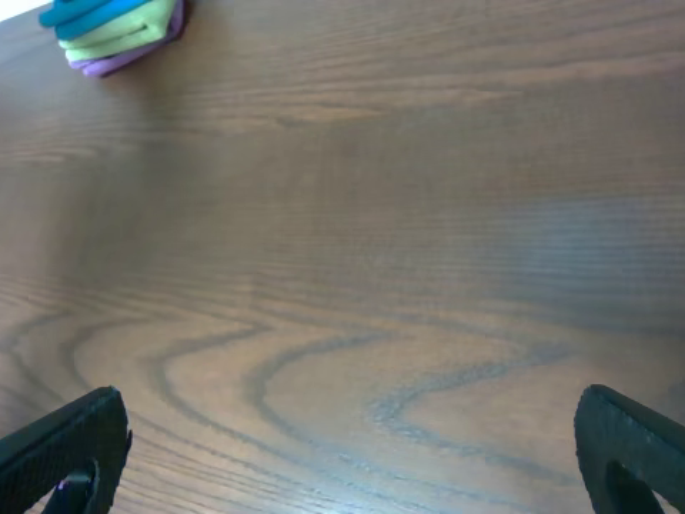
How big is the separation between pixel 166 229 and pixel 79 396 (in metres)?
0.158

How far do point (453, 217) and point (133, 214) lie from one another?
1.022 ft

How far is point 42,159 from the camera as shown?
569mm

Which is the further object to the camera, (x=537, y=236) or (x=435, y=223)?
(x=435, y=223)

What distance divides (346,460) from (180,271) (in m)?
0.212

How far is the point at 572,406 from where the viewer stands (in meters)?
0.236

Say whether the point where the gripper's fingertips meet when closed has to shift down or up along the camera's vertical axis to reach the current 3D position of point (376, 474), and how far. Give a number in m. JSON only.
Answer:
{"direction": "down", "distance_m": 0.089}

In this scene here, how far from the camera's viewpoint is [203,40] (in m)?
0.524

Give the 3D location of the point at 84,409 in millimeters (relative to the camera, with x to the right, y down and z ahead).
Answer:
(-47, 28, 85)

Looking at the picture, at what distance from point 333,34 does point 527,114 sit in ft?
0.694

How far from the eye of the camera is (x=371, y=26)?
41.5cm

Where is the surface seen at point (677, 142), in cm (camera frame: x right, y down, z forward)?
(19.5, -6.7, 26.5)

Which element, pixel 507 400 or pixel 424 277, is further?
pixel 424 277

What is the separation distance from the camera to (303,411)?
11.68 inches

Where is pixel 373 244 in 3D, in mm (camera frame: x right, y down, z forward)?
(22, -8, 324)

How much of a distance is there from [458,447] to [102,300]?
0.334 m

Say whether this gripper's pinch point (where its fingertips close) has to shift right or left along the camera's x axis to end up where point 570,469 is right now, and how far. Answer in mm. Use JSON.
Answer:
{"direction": "right", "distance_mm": 112}

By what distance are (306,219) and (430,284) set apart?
114 millimetres

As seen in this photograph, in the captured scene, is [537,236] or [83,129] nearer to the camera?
[537,236]

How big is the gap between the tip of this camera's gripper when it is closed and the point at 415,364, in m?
0.191

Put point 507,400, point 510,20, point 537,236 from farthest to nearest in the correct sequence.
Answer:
point 510,20, point 537,236, point 507,400

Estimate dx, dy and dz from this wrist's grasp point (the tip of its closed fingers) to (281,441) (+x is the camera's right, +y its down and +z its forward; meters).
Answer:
(-0.038, 0.083, 0.199)

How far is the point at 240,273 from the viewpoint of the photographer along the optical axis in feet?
1.192

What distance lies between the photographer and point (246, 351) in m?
0.333

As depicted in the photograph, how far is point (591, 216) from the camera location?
270 millimetres

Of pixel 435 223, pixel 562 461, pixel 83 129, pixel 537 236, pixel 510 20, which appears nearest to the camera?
pixel 562 461

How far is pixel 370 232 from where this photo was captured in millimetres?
329
